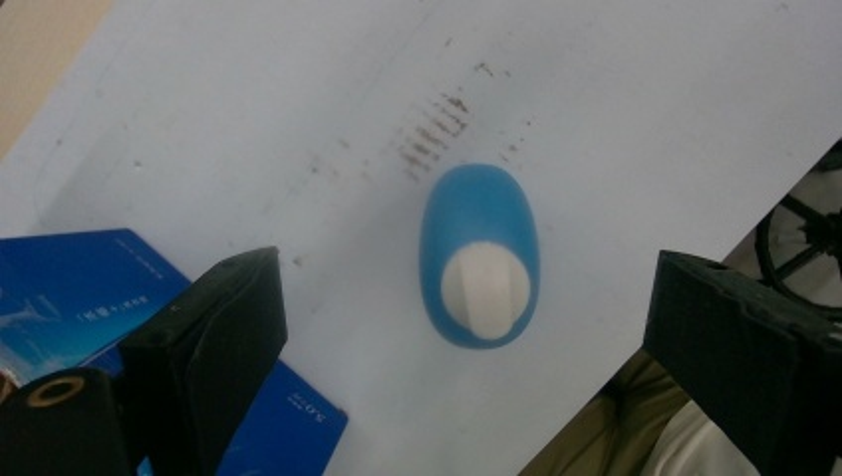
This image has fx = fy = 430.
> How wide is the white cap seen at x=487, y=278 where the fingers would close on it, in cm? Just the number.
3.3
